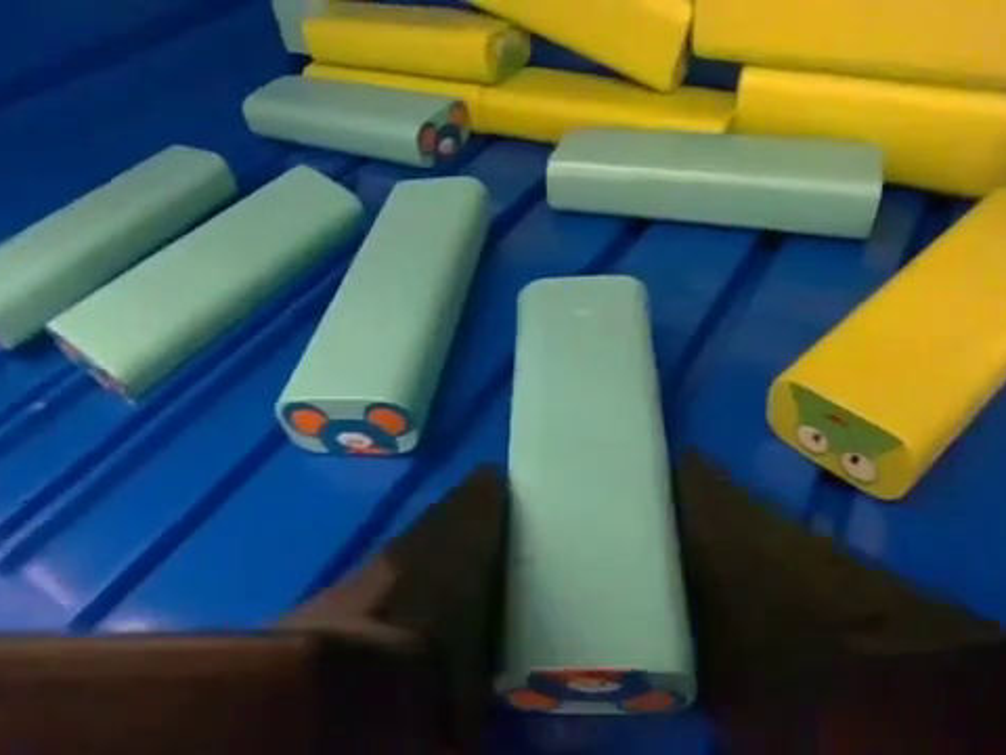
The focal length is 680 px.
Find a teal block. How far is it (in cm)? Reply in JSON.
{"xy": [724, 179], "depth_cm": 14.7}
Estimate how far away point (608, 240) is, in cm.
15.5
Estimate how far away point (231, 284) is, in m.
0.14
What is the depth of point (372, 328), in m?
0.12
